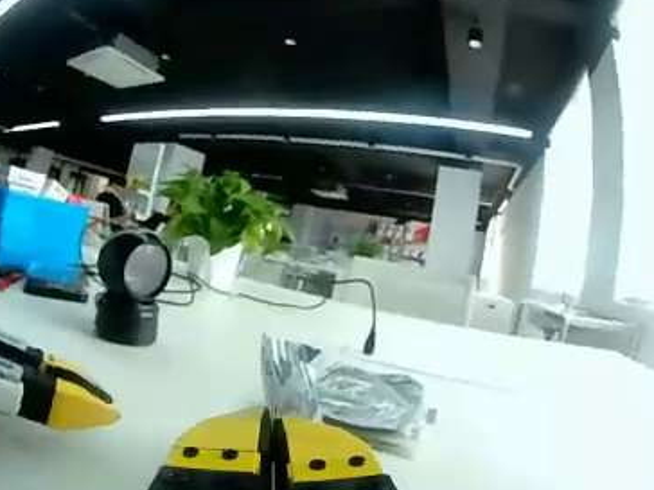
[request] Is it the table at column 538, row 451 or the scanner at column 126, row 291 that's farther from the camera?
[reply] The scanner sits farther back.
[request] Is it pixel column 270, row 72 or pixel column 239, row 13 that's farther from the camera?
[reply] Pixel column 270, row 72 sits farther back.
[request] Is it pixel column 365, row 87 or pixel column 462, row 58 that's farther from the camera?
[reply] Pixel column 365, row 87 sits farther back.
[request] Is it pixel column 392, row 298 or pixel column 36, row 33 that's farther from the camera?
[reply] Pixel column 36, row 33 sits farther back.
[request] Calculate the distance from the table at column 538, row 451 to pixel column 462, row 58.
[reply] About 320 centimeters, straight-line.
